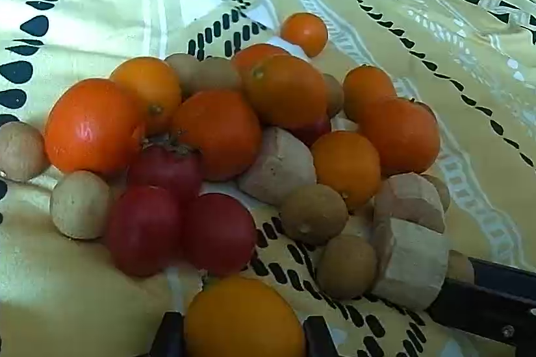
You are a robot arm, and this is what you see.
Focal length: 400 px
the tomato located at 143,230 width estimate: 1.0 inches
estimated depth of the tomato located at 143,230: 4.8 inches
